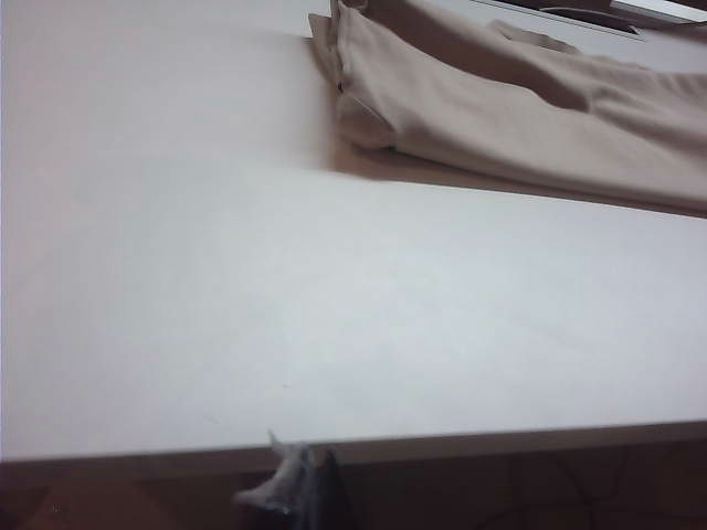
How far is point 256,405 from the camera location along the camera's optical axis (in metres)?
0.206

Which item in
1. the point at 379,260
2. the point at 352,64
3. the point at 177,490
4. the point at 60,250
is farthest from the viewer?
the point at 352,64

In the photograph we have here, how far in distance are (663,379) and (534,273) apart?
8.7 centimetres

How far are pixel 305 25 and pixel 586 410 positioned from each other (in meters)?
0.387

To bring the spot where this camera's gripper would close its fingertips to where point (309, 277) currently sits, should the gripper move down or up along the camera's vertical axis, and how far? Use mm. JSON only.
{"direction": "up", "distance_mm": 32}

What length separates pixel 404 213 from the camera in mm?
311

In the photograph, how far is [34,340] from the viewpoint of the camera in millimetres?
202

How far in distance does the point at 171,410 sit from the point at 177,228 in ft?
0.330

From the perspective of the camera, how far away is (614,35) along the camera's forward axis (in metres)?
0.640

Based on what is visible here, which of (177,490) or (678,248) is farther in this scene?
(678,248)

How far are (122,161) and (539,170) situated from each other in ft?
0.908

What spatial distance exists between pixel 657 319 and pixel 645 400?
0.215 feet

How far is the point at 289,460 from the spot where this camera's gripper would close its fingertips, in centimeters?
10.9

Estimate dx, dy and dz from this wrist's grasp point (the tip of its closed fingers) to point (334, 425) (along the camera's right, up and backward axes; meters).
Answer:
(-0.003, -0.028, -0.113)

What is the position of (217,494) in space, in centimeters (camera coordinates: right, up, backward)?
(-5.7, -9.0, -19.9)

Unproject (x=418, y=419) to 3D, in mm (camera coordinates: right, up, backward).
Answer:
(24, -67, -219)

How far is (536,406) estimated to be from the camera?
0.782 feet

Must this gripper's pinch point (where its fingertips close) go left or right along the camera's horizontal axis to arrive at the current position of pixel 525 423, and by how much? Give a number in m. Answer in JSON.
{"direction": "right", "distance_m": 0.084}

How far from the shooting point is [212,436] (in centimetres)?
19.4

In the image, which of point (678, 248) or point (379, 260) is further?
point (678, 248)

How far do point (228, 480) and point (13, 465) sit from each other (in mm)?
74

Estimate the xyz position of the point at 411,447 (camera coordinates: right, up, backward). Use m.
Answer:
(0.021, -0.078, -0.215)

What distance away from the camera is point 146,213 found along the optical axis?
0.854 feet

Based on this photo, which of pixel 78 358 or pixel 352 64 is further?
pixel 352 64

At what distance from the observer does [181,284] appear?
0.237 meters

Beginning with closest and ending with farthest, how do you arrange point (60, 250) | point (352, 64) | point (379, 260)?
point (60, 250) < point (379, 260) < point (352, 64)

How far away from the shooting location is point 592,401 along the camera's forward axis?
0.815 feet
